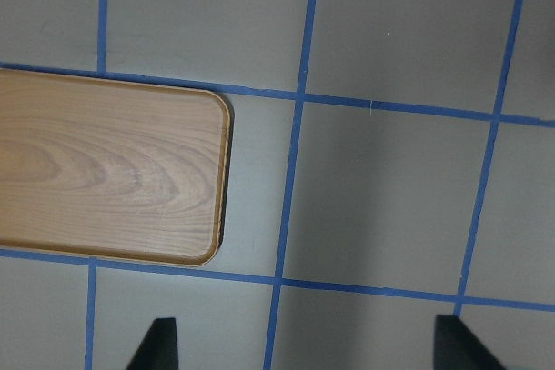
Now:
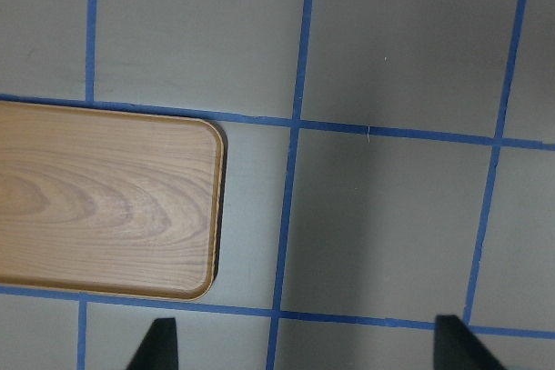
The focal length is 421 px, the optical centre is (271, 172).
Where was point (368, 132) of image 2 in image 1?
[370, 106]
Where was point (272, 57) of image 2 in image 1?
[278, 31]
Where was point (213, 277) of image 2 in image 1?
[218, 245]
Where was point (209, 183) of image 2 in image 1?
[216, 153]
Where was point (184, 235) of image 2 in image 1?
[190, 203]
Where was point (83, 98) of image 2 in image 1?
[95, 69]
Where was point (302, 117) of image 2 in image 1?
[307, 91]
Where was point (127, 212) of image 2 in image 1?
[136, 180]
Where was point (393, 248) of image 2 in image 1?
[392, 220]
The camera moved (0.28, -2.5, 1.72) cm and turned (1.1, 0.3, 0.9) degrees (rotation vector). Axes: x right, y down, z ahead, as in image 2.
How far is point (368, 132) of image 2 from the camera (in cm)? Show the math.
Same point in image 1: (370, 106)
Lens distortion: small
Without the rotation = (370, 106) rotated by (-1.1, -0.3, -0.9) degrees = (366, 113)
Disparity in y = 113 − 132 = -19 px
Pixels from centre = 113 − 172 = -59 px
Depth = (focal length × move down − pixels from centre × move ahead) ÷ disparity = (421 × (-2.5) − (-59) × 1.72) ÷ (-19) = (-1052.5 − (-101.48)) ÷ (-19) = -951.02 ÷ (-19) = 50.1 cm
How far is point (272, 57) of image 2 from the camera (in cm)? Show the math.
Same point in image 1: (278, 31)
Lens distortion: small
Without the rotation = (278, 31) rotated by (-1.1, -0.3, -0.9) degrees = (274, 40)
Disparity in y = 40 − 57 = -17 px
Pixels from centre = 40 − 172 = -132 px
Depth = (focal length × move down − pixels from centre × move ahead) ÷ disparity = (421 × (-2.5) − (-132) × 1.72) ÷ (-17) = (-1052.5 − (-227.04)) ÷ (-17) = -825.46 ÷ (-17) = 48.6 cm
